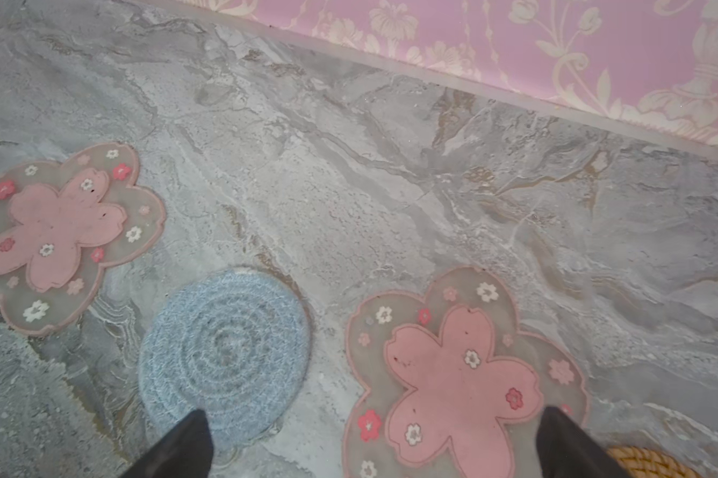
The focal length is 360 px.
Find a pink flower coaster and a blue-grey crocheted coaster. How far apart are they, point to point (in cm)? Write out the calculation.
Pink flower coaster: at (459, 376), depth ≈ 23.1 cm
Blue-grey crocheted coaster: at (226, 345), depth ≈ 24.0 cm
Difference across the image ≈ 15.3 cm
Depth difference = 24.0 − 23.1 = 0.9 cm
Straight-line distance = √(difference across the image² + depth difference²) = √(15.3² + 0.9²) = 15.3 cm
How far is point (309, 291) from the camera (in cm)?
25.9
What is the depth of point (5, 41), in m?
0.391
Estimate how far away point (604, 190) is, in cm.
30.1
